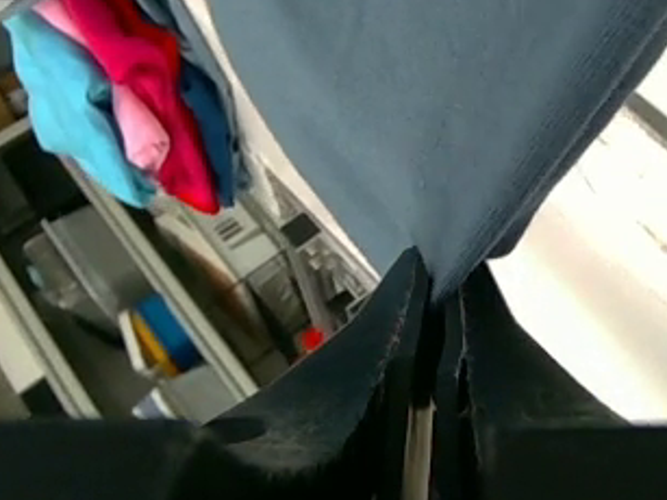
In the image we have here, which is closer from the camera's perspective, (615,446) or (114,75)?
(615,446)

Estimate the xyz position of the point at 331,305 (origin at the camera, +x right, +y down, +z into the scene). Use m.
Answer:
(0.000, 0.063, 1.037)

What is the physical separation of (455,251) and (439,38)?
6.9cm

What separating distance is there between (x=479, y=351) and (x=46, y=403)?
2.71 meters

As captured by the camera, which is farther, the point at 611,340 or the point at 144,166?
the point at 144,166

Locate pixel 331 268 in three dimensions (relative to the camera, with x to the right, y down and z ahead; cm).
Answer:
(0.0, 1.9, 97.5)

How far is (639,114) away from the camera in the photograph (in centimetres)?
28.2

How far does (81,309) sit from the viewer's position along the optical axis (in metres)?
2.81

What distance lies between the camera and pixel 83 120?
873 mm

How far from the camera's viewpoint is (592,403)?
8.0cm

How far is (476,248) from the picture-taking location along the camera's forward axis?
0.13 meters

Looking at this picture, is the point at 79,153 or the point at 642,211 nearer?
the point at 642,211

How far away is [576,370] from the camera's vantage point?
0.50 m

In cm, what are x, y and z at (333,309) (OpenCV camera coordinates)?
(0.3, 6.8, 103.7)

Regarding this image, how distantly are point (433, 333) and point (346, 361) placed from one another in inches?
0.61

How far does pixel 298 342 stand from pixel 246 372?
1.151 feet

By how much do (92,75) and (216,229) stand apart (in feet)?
6.39

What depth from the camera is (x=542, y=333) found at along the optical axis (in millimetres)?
506

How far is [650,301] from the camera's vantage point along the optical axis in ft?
1.18

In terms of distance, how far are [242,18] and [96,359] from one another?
8.452 ft

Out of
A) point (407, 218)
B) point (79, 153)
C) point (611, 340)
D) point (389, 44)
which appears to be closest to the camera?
point (407, 218)

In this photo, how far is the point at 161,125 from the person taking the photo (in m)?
0.88

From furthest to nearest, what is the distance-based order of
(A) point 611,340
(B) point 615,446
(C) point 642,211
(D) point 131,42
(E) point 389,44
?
(D) point 131,42
(A) point 611,340
(C) point 642,211
(E) point 389,44
(B) point 615,446
